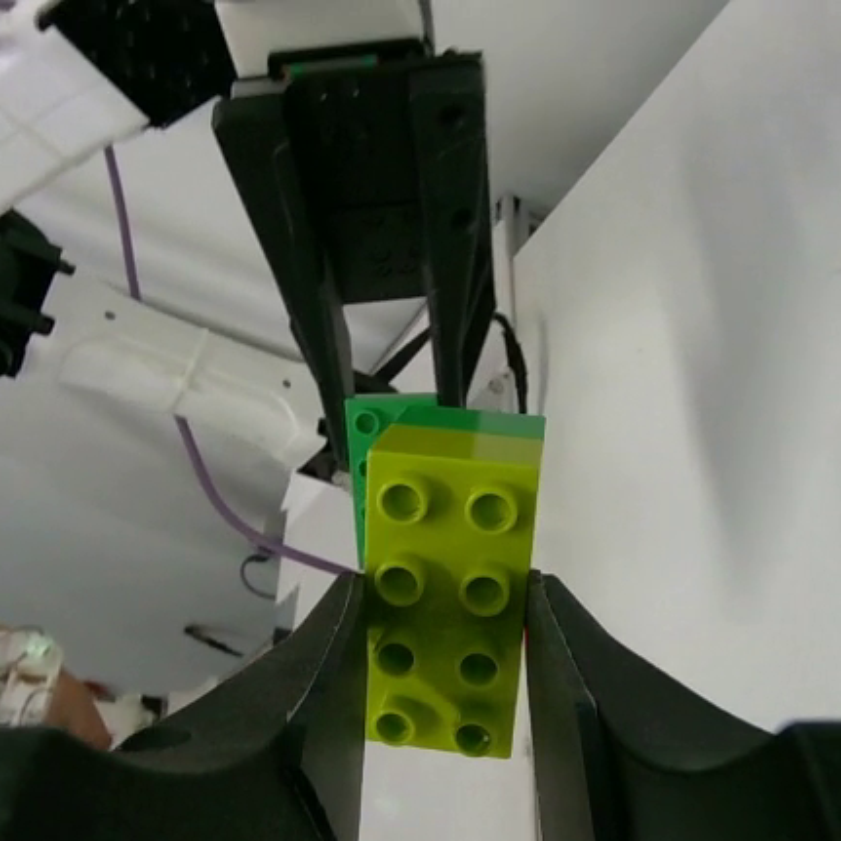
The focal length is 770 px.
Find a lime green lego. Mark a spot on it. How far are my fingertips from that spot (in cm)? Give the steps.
Where the fingertips would meet: pixel (450, 589), depth ≈ 14.9 cm
Lime green lego: pixel (453, 496), depth ≈ 13.3 cm
Forward = object depth - fingertip depth = 13.3 - 14.9 = -1.6 cm
Right of the fingertips ≈ 0.1 cm
Down from the fingertips ≈ -1.8 cm
Distance = sqrt(forward^2 + right^2 + down^2) = sqrt((-1.6)^2 + 0.1^2 + (-1.8)^2) = 2.4 cm
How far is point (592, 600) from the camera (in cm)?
49.5
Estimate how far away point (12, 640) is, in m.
1.01
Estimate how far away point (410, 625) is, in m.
0.14
